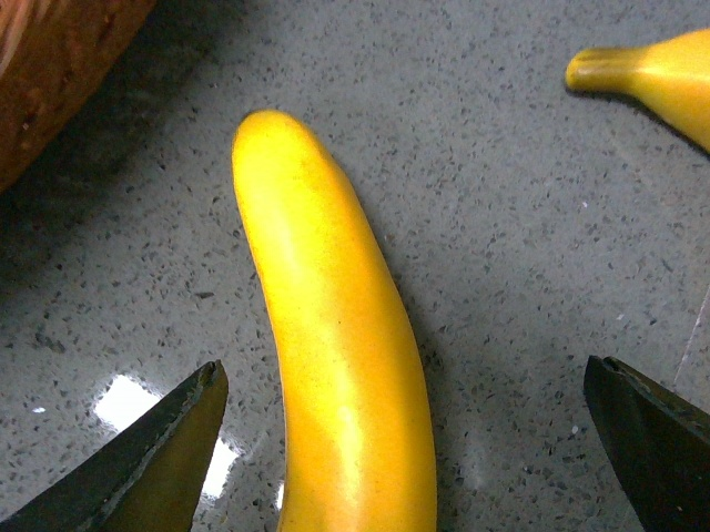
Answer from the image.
(1) Need to know if point (411, 253) is further from the camera than point (267, 449). Reply YES or NO.
Solution: YES
(2) Distance from camera: which is greater, point (315, 368) or point (49, 192)?
Solution: Point (49, 192)
(3) What's the straight distance from point (267, 449) over to point (315, 368)? Use meters. A rough figure will do.
Solution: 0.04 m
